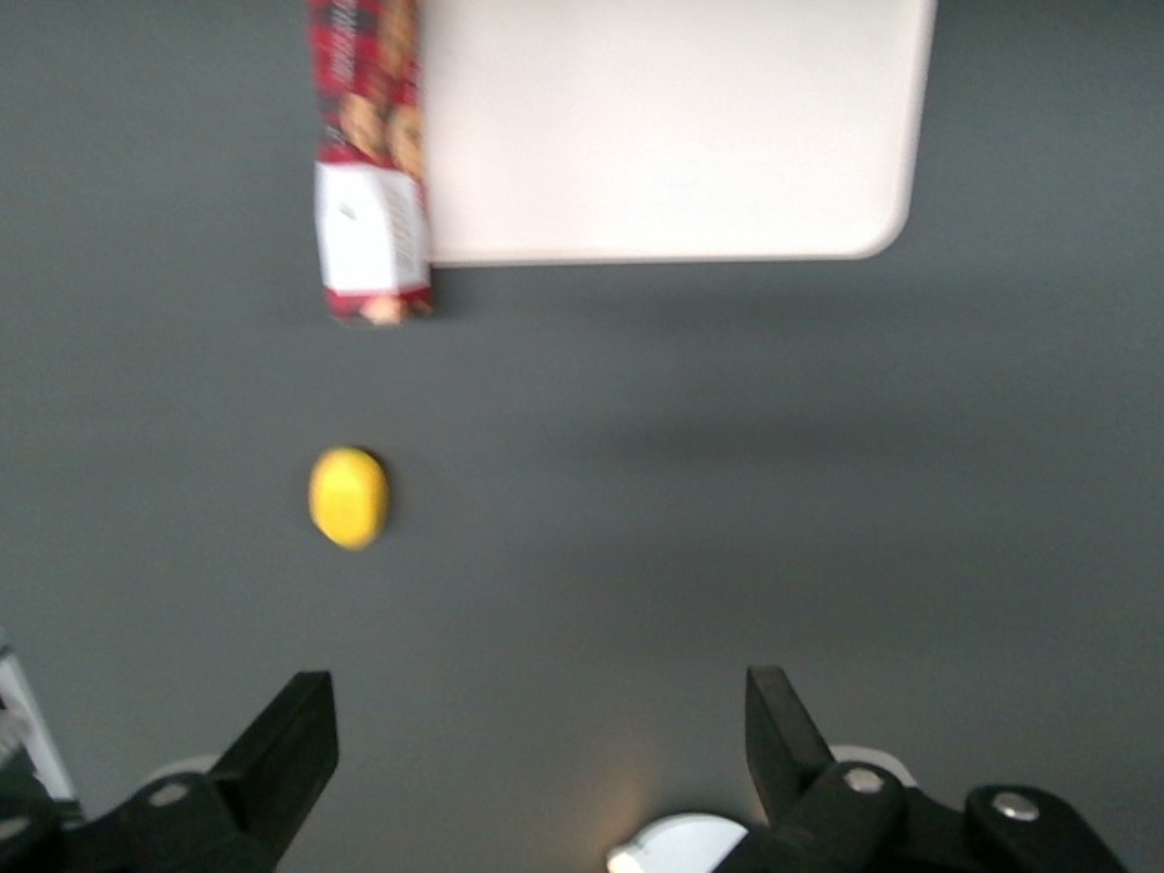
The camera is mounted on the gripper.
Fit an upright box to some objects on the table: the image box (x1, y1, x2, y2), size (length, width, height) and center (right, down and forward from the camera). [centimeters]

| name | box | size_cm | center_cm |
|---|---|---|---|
| yellow lemon | [309, 447, 389, 551] | [8.2, 6.4, 2.3] | [-19.1, 4.9, 58.9] |

